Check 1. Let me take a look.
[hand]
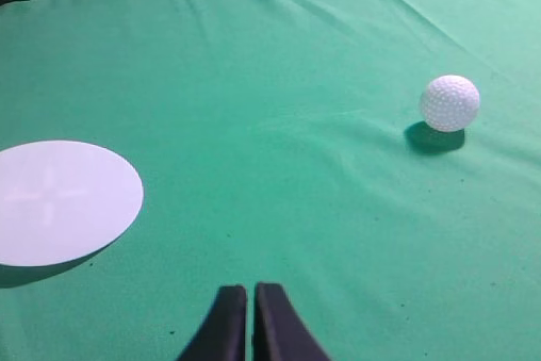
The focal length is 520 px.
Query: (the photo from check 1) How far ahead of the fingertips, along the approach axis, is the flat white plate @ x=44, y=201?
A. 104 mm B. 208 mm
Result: B.
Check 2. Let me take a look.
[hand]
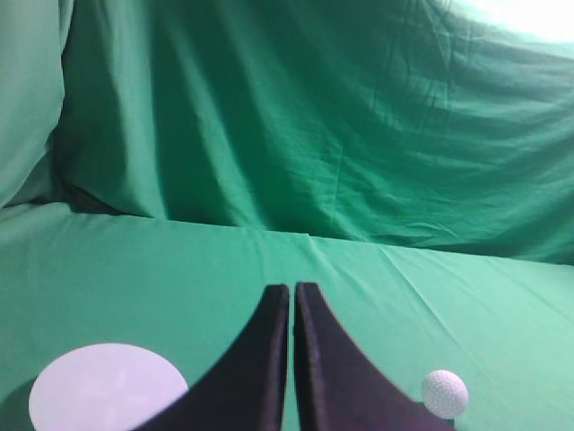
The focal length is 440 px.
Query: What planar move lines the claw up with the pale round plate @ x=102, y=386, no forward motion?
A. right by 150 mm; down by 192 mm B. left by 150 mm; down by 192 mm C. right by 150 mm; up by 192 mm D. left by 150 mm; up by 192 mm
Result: B.
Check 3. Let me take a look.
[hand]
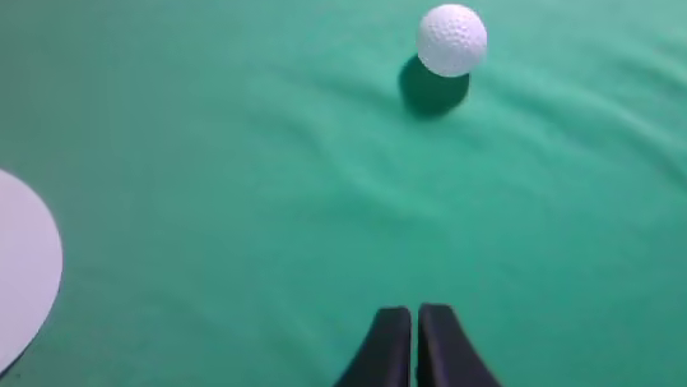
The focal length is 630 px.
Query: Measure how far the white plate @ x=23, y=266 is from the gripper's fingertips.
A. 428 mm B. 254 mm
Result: B.
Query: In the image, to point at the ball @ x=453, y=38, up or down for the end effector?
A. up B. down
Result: A.
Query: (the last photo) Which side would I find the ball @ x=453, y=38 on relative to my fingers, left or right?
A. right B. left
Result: A.
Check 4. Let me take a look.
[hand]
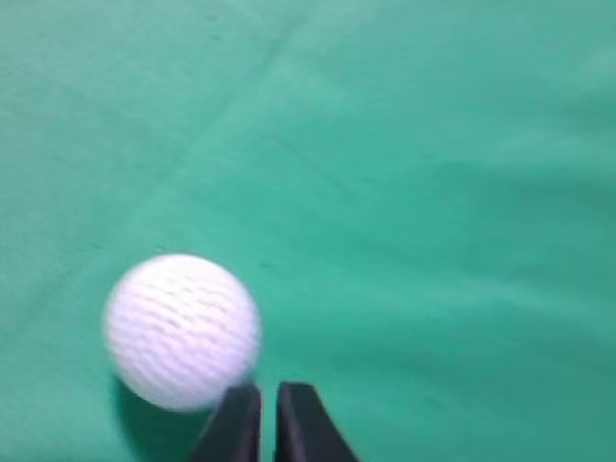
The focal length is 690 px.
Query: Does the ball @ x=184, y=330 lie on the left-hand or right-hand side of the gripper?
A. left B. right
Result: A.
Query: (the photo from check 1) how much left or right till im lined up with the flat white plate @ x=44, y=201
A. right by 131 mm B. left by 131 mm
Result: B.
